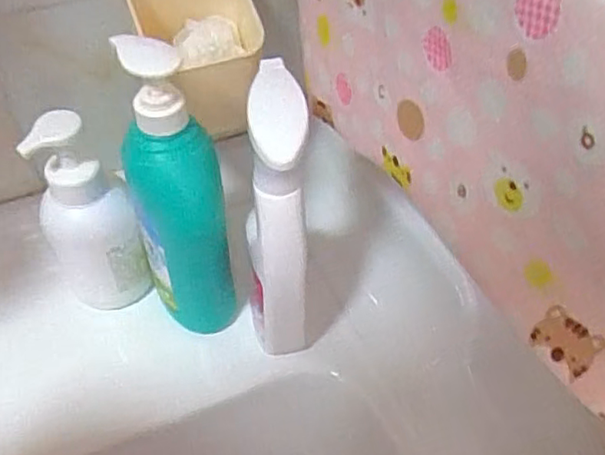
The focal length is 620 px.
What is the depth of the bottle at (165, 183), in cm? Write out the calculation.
Endpoints: (142, 37), (208, 334)
True size ≈ 24.4 cm
Apparent size = √((208 - 142)² + (334 - 37)²) = 304 px
Depth = focal length × true size / apparent size = 620 × 24.4 / 304 = 49.8 cm
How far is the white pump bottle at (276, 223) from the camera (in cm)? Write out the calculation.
Endpoints: (278, 57), (276, 354)
True size ≈ 23.3 cm
Apparent size = √((278 - 276)² + (354 - 57)²) = 297 px
Depth = focal length × true size / apparent size = 620 × 23.3 / 297 = 48.6 cm
